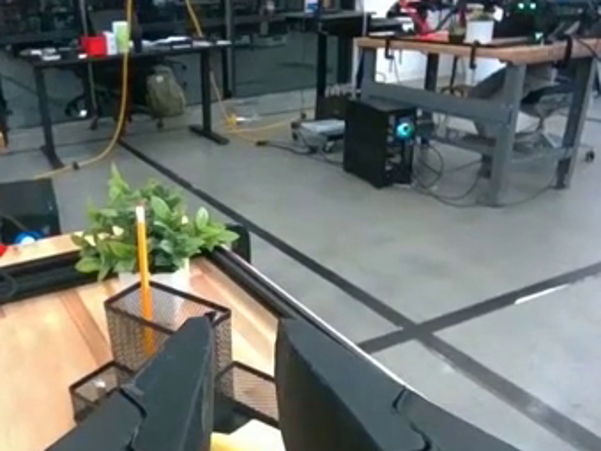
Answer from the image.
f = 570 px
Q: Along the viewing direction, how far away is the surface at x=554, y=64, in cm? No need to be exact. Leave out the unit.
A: 338
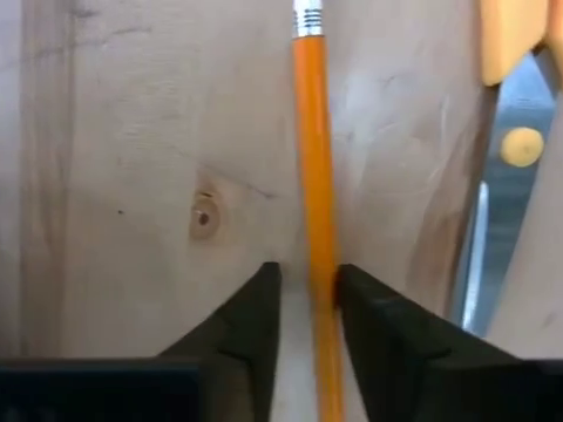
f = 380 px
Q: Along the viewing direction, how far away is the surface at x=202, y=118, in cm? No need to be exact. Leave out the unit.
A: 8
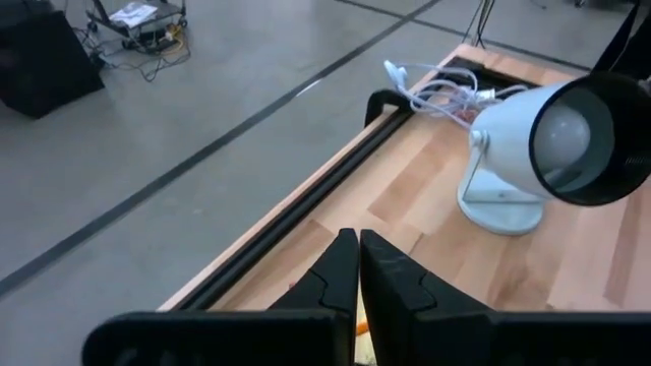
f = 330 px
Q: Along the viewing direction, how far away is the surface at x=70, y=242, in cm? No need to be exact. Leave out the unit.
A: 132
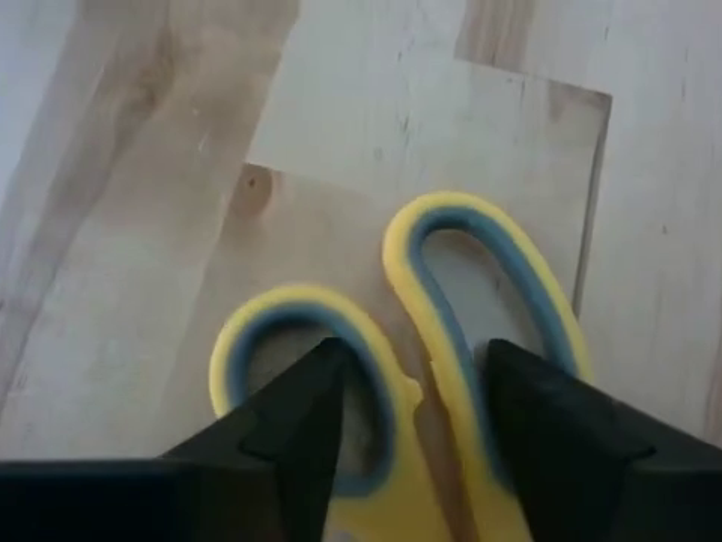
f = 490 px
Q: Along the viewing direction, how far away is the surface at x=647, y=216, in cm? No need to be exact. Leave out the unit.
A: 11
